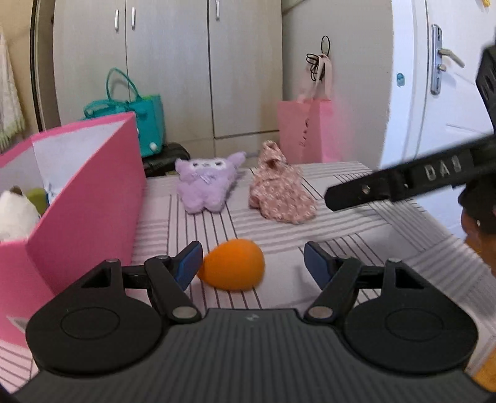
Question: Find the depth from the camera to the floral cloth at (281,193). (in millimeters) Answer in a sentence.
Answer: Along the camera's viewing axis, the floral cloth at (281,193) is 259 millimeters out.

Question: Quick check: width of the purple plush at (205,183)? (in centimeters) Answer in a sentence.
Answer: The real width of the purple plush at (205,183) is roughly 7.5 centimeters.

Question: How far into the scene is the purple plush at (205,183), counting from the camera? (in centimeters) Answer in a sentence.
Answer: Relative to the camera, the purple plush at (205,183) sits at a depth of 26.6 centimeters.

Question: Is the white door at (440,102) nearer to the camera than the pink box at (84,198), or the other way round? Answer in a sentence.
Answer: Between the pink box at (84,198) and the white door at (440,102), the one more in the foreground is the pink box.

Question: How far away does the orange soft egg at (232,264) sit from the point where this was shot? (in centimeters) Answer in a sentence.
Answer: From the lens, the orange soft egg at (232,264) is about 16.1 centimeters away.

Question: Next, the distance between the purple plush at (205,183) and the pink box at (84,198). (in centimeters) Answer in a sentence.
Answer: The distance of the purple plush at (205,183) from the pink box at (84,198) is about 16.1 centimeters.

